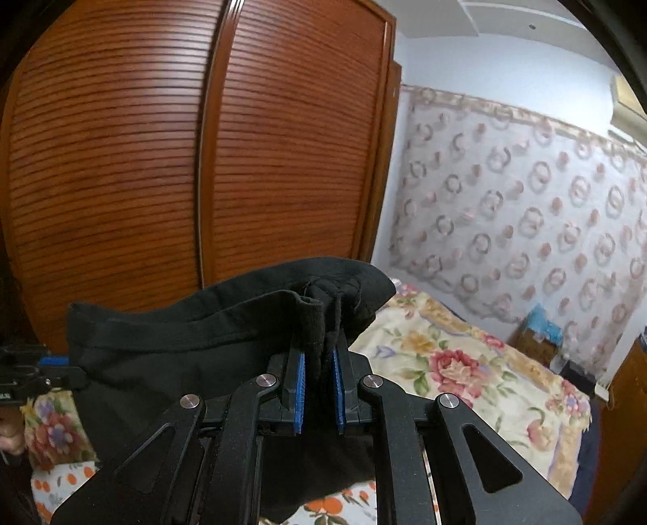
**Question:** How far from the camera would you say the surface at (x=267, y=112) is?
**Answer:** Somewhere near 61.9 cm.

**Question:** Estimate how far the surface at (x=373, y=350) lies from the surface at (x=384, y=122) in the physical scene.
**Answer:** My estimate is 93.3 cm.

**Question:** how far away is the surface at (x=419, y=126) from the camera in this shot
**Answer:** I'd say 162.5 cm.

**Question:** How far away from the viewer does the surface at (x=384, y=122) sit?
**Answer:** Maybe 91.8 cm.

**Question:** What distance is the surface at (x=202, y=305) from the camera at?
**Answer:** Its depth is about 15.3 cm.

**Question:** Quick one: depth of the surface at (x=305, y=79)?
**Answer:** Somewhere near 63.4 cm.

